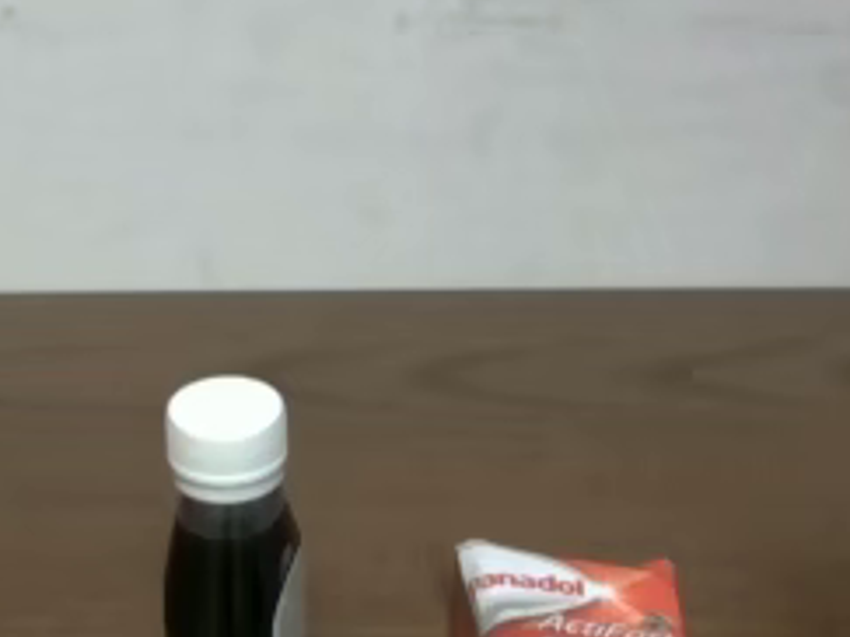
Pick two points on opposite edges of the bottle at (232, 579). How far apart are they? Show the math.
Actual size ≈ 3.6 cm
Endpoints: (167, 582), (303, 576)
Size in pixels = √((303 - 167)² + (582 - 576)²) = 136 px
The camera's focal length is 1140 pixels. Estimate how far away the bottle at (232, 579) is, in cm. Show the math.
Distance = focal length · actual size / size in pixels = 1140 · 3.6 / 136 = 30.2 cm
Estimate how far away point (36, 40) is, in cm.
54.6
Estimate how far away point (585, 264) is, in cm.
61.4
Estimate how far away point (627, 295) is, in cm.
61.8
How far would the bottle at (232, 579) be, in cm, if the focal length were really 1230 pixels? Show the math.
Distance = focal length · actual size / size in pixels = 1230 · 3.6 / 136 = 32.6 cm
